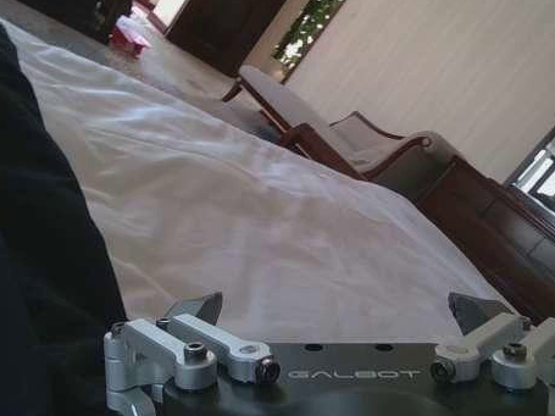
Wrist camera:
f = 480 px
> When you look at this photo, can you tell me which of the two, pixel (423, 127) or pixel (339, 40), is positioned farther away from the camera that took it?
pixel (339, 40)
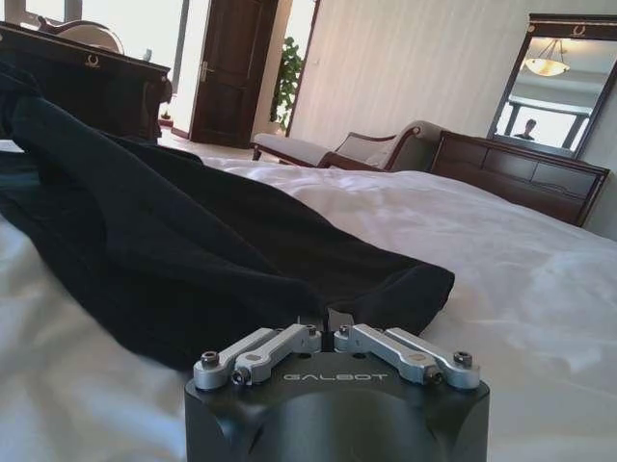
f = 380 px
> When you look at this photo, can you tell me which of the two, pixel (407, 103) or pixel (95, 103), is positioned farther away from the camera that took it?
pixel (407, 103)
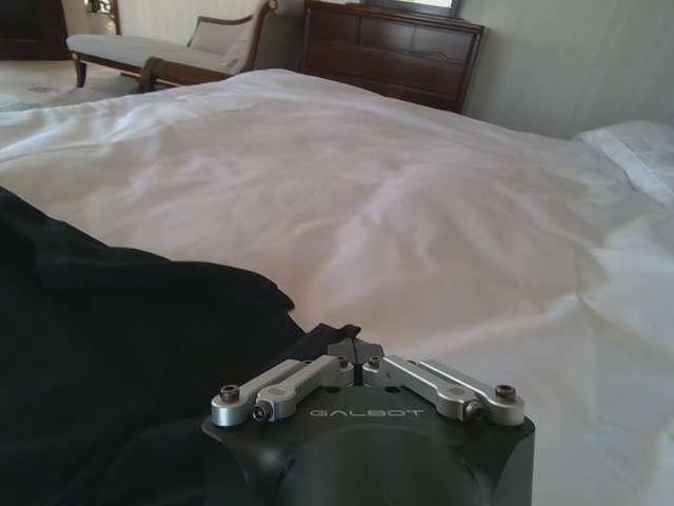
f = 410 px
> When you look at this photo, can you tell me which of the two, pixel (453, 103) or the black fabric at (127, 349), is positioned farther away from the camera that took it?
pixel (453, 103)
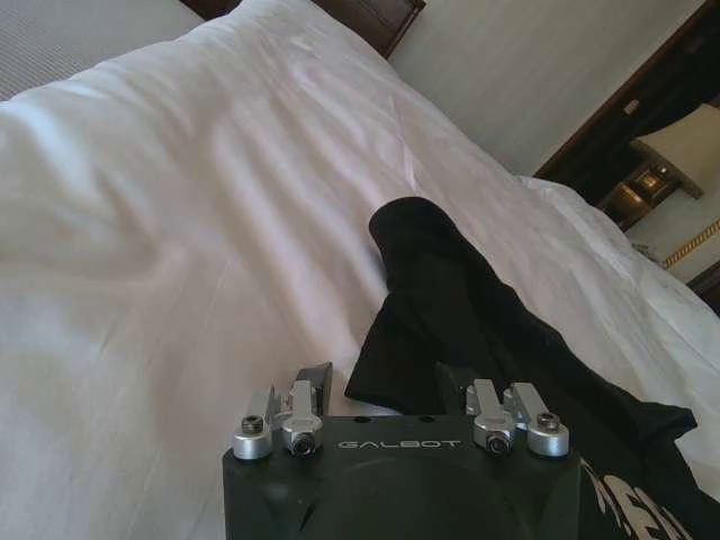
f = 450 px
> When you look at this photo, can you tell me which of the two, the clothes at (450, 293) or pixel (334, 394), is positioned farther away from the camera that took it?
the clothes at (450, 293)
